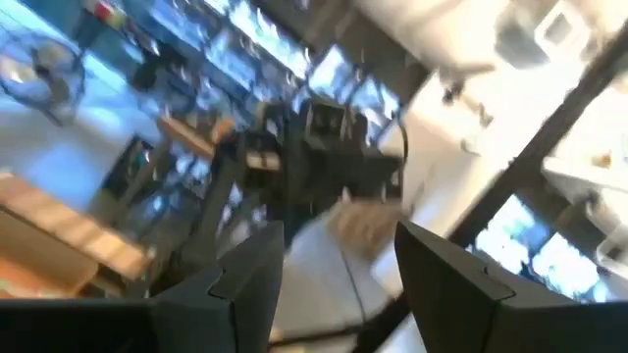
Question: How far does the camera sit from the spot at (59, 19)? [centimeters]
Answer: 340.9 cm.

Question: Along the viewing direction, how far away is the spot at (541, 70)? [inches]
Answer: 102.4 in.

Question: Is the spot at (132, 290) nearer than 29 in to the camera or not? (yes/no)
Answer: Yes.

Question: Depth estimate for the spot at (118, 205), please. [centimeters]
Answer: 226.2 cm.

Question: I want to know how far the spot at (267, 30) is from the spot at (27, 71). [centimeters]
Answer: 251.6 cm.

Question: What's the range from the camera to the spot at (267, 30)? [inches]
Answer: 159.6 in.

